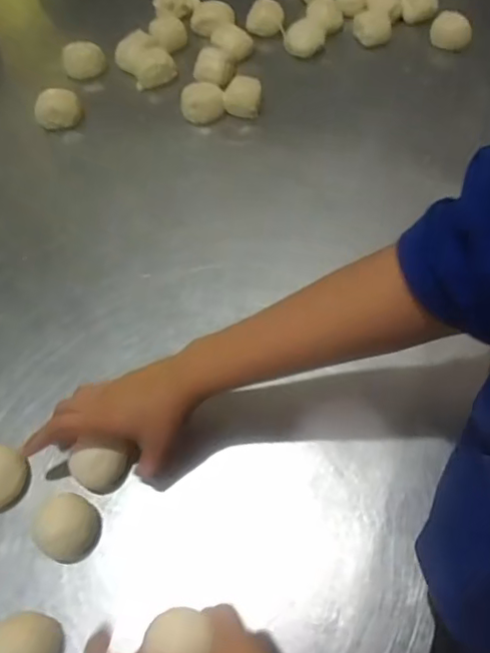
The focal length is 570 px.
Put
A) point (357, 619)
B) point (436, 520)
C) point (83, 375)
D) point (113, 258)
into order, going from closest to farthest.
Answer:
point (436, 520)
point (357, 619)
point (83, 375)
point (113, 258)

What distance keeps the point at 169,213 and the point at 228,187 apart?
0.081 m

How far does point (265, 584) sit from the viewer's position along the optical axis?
0.499 meters

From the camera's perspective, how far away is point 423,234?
362mm

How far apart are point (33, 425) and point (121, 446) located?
12.0 cm

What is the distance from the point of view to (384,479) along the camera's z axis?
53.0 cm

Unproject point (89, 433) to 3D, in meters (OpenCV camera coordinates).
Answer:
(-0.136, 0.094, 0.518)

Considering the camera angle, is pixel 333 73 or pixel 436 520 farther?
pixel 333 73

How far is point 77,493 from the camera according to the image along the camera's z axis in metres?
0.553

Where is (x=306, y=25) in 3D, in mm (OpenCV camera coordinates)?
(90, -442, 812)

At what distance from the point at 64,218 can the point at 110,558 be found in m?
0.424

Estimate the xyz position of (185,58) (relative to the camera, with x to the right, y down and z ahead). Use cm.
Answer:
(-9.0, -41.4, 87.1)

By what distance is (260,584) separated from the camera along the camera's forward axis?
499 mm

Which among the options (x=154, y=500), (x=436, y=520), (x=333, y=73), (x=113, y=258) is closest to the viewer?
(x=436, y=520)

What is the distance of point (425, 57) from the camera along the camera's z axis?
2.629 feet

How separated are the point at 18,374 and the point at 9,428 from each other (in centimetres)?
6.2

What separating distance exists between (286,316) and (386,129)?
448 millimetres

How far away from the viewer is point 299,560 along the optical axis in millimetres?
504

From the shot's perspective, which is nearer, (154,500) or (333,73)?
(154,500)

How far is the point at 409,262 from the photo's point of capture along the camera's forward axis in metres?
0.368

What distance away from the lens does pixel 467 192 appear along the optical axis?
1.103 ft

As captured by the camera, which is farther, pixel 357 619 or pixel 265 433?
pixel 265 433

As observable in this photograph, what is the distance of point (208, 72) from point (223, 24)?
0.357ft
